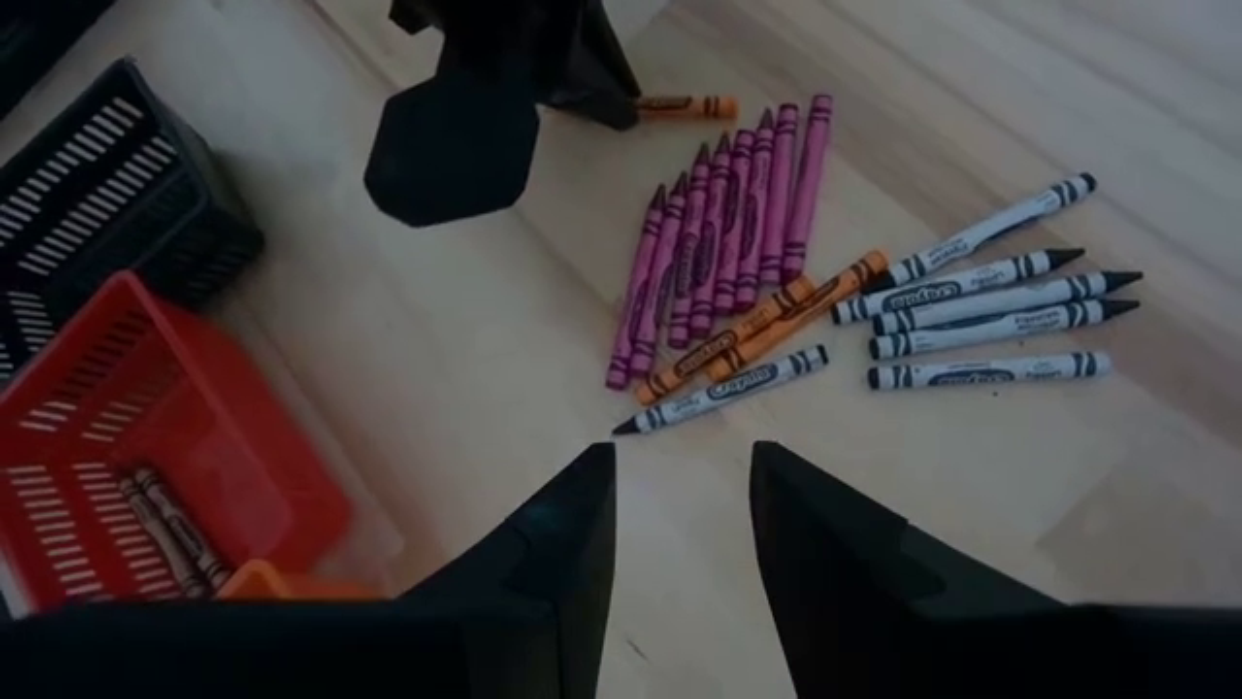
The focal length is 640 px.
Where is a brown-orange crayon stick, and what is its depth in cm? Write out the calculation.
Position in the image: (868, 268)
Endpoints: (711, 375), (886, 256)
Span in pixels = √((886 − 711)² + (375 − 256)²) = 212 px
Physical span ≈ 8.3 cm
Depth = focal length × physical span ÷ span in pixels = 640 × 8.3 ÷ 212 = 25.1 cm
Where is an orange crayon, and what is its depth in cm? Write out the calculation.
Position in the image: (656, 107)
Endpoints: (637, 107), (736, 107)
Span in pixels = 736 − 637 = 99 px
Physical span ≈ 4.6 cm
Depth = focal length × physical span ÷ span in pixels = 640 × 4.6 ÷ 99 = 29.7 cm
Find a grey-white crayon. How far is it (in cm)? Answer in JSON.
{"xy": [990, 329], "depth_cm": 23.2}
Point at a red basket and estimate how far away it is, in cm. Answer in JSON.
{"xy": [144, 389], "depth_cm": 31.5}
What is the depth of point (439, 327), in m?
0.298
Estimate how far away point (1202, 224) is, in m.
0.228
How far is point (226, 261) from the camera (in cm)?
31.7
